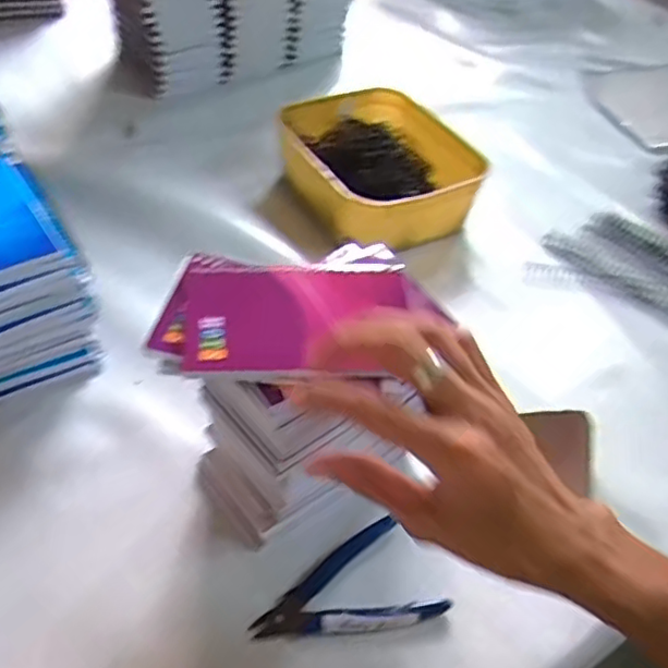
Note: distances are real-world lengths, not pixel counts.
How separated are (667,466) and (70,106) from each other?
72.4 cm

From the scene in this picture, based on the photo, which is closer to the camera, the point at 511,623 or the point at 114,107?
the point at 511,623

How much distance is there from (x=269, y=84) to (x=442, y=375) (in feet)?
2.44

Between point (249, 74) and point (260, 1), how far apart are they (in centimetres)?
8.6

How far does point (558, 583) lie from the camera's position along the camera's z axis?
29.4cm

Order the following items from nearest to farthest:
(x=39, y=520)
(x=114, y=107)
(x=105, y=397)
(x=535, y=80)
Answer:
(x=39, y=520) → (x=105, y=397) → (x=114, y=107) → (x=535, y=80)

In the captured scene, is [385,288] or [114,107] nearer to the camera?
[385,288]

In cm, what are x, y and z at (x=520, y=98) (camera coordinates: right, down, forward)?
(24.3, -30.8, 92.5)

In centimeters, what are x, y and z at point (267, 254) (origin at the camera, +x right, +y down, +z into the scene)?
(-6.3, -7.5, 64.4)

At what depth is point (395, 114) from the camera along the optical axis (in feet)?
2.46

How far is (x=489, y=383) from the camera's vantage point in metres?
0.31

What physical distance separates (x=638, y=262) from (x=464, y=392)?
47.4cm

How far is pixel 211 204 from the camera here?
68.6 cm

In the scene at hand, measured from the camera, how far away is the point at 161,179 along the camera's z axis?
70.8cm

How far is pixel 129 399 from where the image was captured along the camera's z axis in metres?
0.51

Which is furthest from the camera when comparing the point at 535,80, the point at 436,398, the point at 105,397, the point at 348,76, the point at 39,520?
the point at 348,76

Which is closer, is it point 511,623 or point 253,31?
point 511,623

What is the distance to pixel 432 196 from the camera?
628mm

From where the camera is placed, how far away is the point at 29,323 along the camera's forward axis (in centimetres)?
47.6

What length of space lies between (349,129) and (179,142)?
200 mm

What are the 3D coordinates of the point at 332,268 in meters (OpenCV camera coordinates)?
(-0.001, -0.039, 0.411)

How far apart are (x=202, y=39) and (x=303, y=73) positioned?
0.531 feet

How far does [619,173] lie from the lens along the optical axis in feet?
2.67
